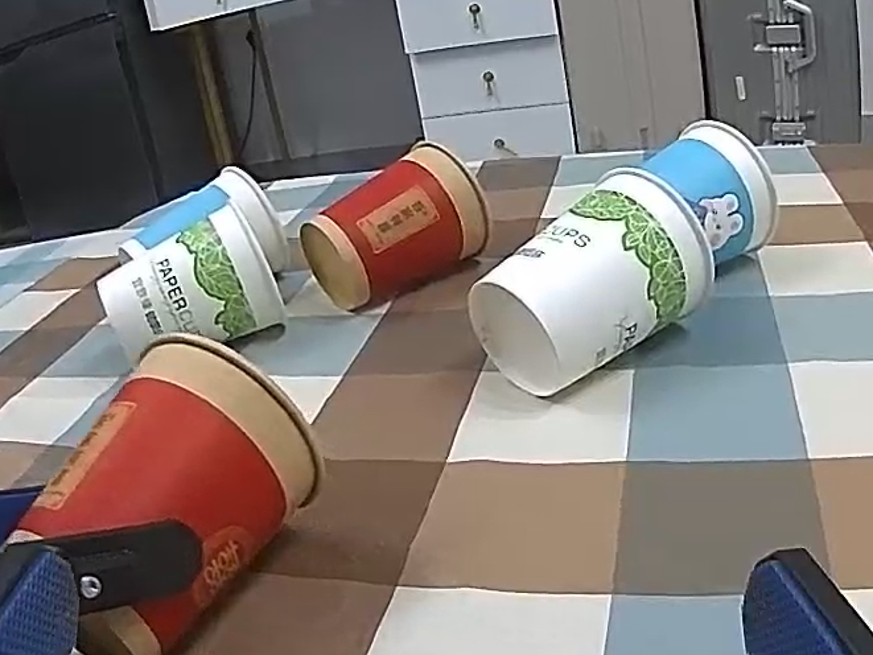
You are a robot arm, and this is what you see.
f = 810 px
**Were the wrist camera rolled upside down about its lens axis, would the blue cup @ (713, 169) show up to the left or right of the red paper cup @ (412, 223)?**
left

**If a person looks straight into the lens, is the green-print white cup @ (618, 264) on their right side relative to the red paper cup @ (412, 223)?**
no

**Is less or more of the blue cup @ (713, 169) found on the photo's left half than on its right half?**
less

